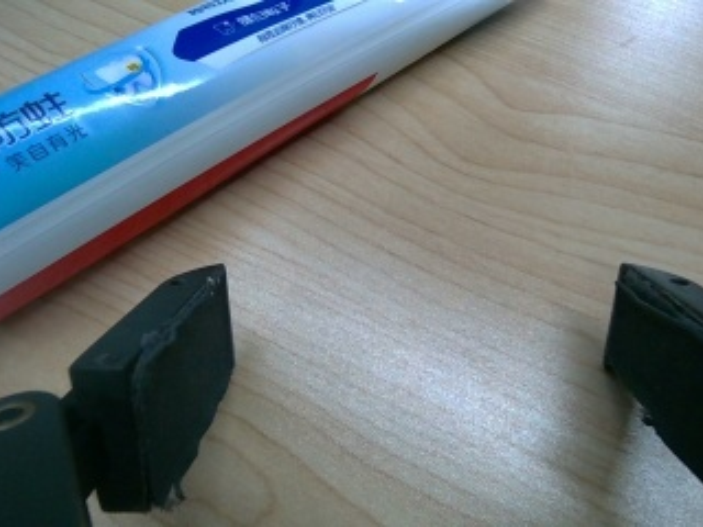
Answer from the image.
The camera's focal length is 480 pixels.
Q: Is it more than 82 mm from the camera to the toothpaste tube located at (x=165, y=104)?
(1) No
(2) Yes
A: 2
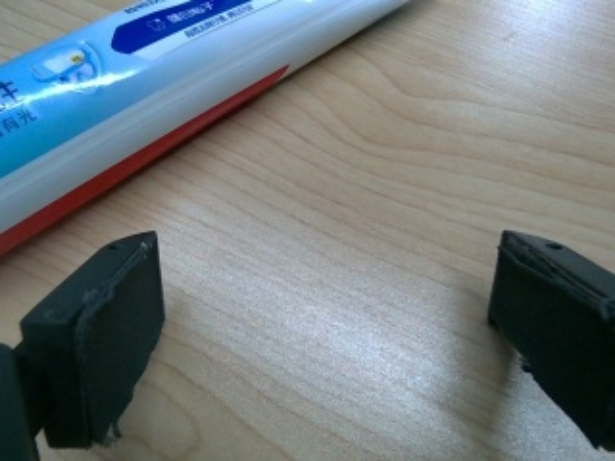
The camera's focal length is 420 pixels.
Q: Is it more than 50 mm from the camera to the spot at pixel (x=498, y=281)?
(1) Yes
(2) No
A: 1
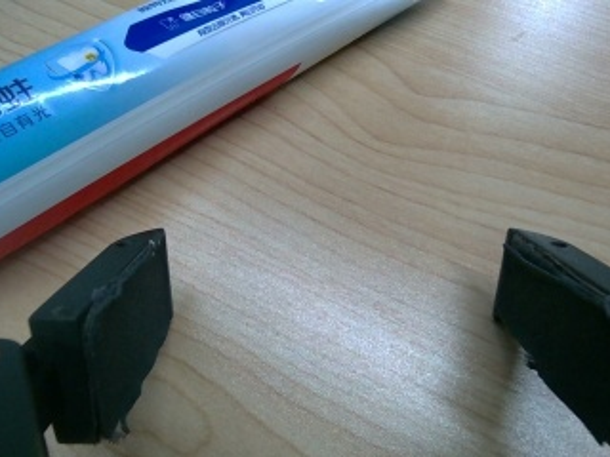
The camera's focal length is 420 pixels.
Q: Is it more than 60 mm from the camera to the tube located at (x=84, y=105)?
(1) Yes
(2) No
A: 1
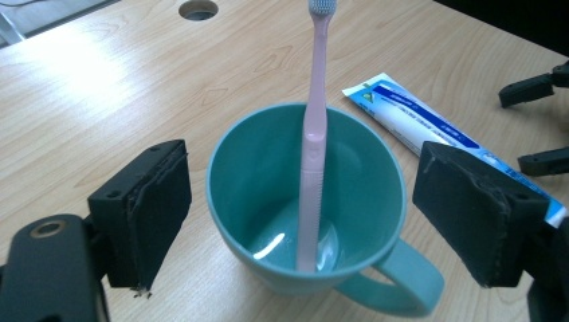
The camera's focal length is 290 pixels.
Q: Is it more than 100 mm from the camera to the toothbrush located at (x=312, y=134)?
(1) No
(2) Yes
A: 2
